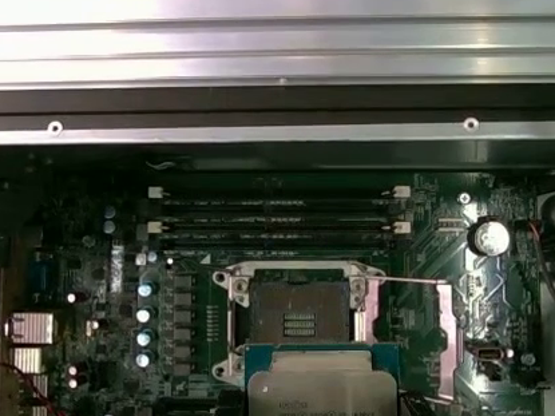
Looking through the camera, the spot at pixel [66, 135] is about 17.7 cm away.
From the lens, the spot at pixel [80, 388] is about 31.7 cm away.
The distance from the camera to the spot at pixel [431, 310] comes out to 31.4 cm.
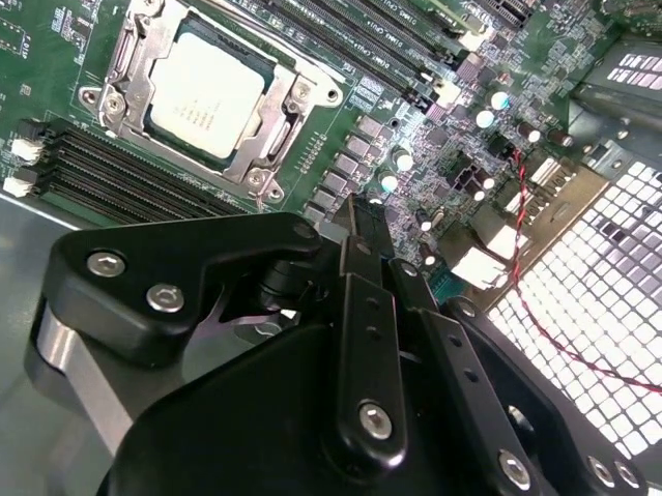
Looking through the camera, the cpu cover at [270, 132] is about 18.7 cm away.
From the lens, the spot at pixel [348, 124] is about 19.2 cm away.
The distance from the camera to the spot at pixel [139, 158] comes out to 19.7 cm.
